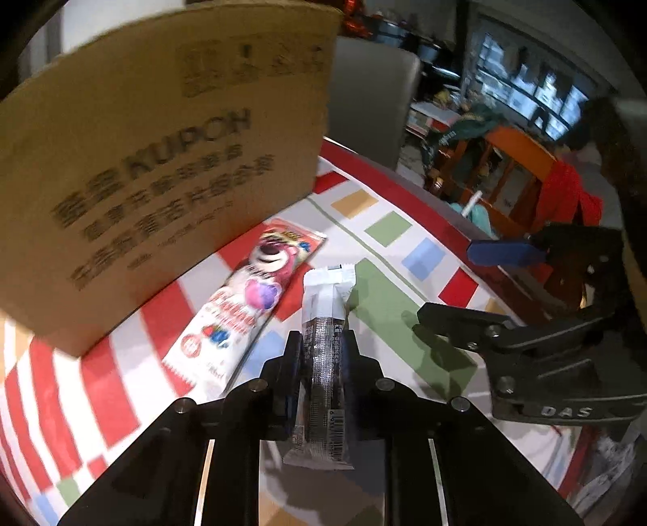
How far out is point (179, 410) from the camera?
0.062 metres

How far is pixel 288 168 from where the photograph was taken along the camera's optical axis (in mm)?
156

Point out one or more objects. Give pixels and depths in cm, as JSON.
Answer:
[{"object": "pink bear-print packet", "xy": [251, 304], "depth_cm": 13.4}]

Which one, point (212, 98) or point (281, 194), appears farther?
point (281, 194)

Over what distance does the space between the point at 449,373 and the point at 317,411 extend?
0.090 metres

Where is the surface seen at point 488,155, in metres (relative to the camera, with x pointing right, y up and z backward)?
(0.347, 0.249, -0.385)

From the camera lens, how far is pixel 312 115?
13.2cm

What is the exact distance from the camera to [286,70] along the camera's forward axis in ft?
0.304

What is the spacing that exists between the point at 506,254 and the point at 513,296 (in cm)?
6.9

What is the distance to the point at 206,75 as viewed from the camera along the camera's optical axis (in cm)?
6.9

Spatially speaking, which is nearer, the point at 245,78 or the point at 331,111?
the point at 245,78

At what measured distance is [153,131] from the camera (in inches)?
2.79

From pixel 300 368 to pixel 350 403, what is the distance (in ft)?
0.105

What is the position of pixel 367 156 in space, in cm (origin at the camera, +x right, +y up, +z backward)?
(12.0, 30.5, -58.2)

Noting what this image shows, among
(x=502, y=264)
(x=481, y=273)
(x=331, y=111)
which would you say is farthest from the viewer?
(x=331, y=111)

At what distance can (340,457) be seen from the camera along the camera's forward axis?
8.3 centimetres

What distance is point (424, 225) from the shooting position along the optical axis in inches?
7.86

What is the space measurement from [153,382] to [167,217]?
93 millimetres
